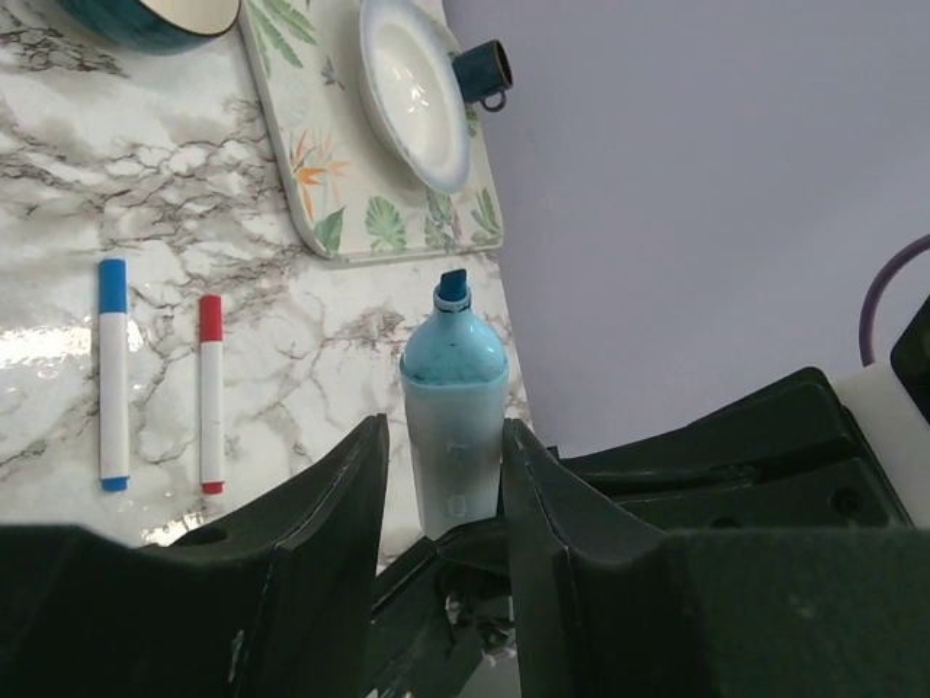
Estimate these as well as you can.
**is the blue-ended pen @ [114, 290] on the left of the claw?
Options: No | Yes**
Yes

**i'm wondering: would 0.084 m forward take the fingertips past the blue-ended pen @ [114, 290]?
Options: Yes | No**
No

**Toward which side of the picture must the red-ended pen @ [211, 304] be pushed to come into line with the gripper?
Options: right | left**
right

